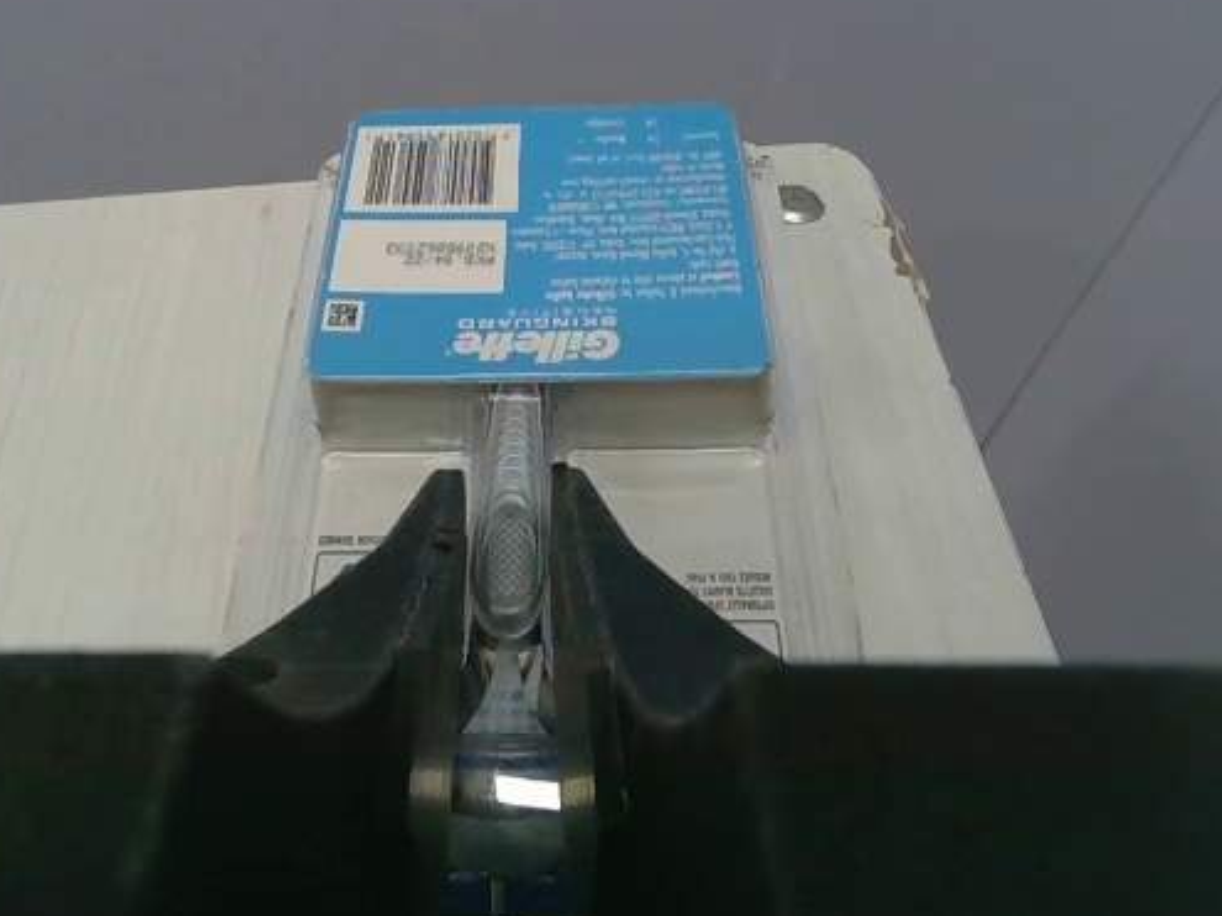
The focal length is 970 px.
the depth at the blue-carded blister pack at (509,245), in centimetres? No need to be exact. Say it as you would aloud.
eighteen centimetres

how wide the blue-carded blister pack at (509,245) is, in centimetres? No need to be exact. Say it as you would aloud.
eight centimetres

